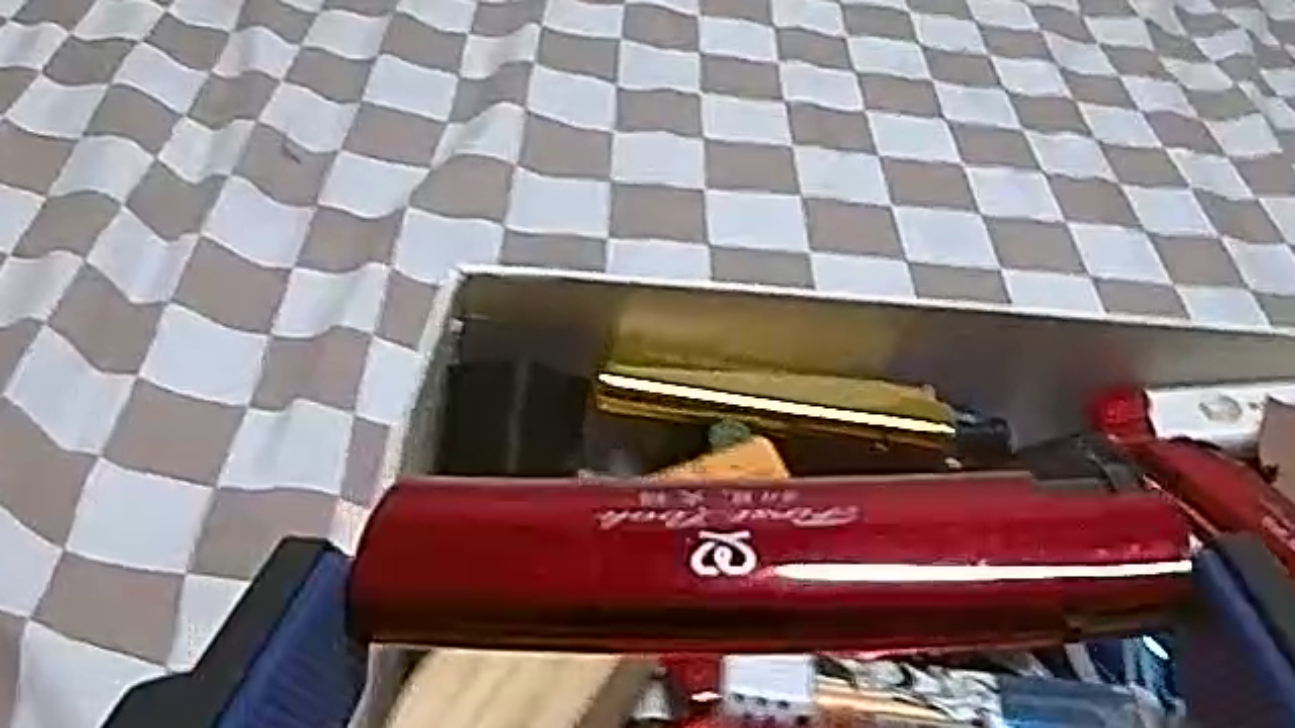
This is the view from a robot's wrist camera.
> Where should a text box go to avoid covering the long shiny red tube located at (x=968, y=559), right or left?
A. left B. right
A
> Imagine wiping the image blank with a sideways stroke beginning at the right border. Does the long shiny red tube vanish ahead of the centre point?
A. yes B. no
A
